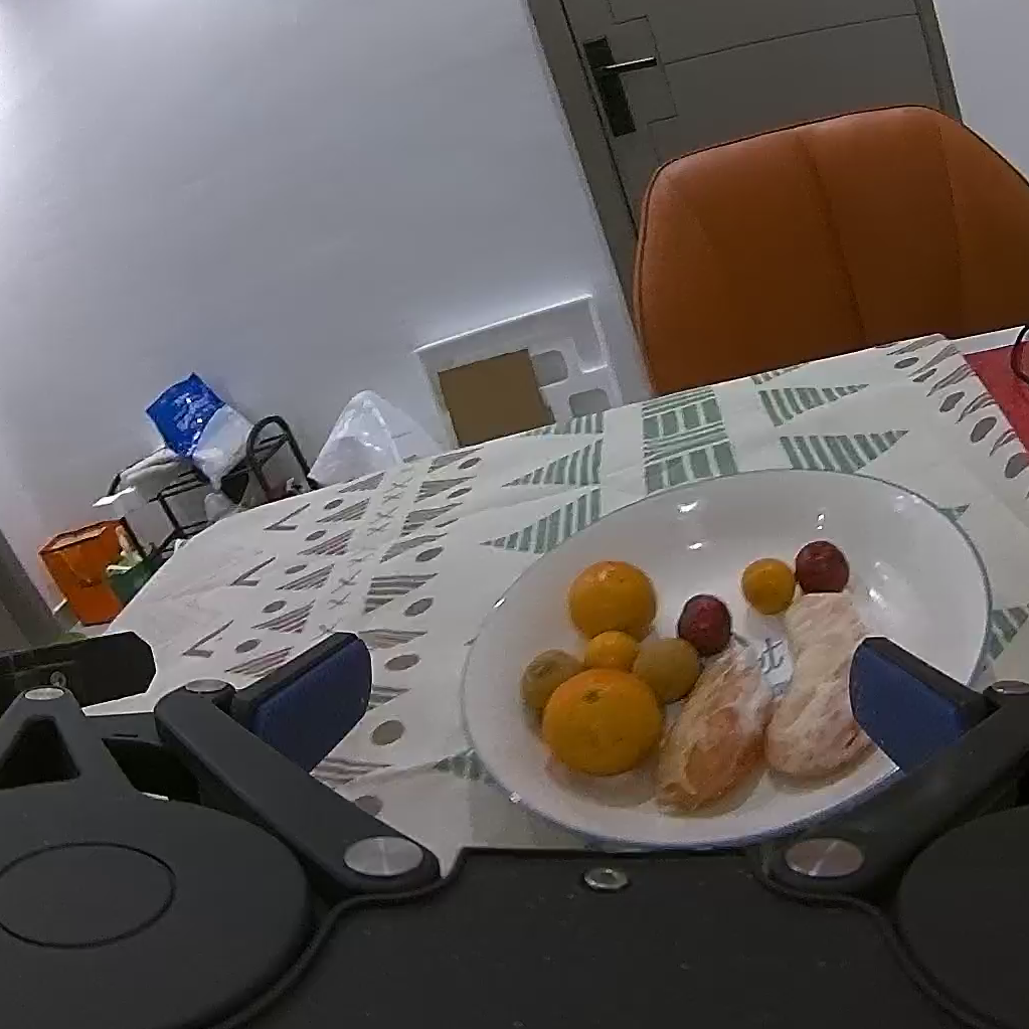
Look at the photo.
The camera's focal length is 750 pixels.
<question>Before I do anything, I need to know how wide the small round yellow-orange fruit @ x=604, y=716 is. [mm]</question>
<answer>43 mm.</answer>
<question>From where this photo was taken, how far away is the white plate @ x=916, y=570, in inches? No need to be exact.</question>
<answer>11 in.</answer>
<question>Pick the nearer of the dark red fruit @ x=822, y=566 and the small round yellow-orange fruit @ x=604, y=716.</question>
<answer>The small round yellow-orange fruit.</answer>
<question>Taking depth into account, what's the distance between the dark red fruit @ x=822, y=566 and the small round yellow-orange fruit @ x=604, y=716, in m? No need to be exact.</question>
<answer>0.12 m.</answer>
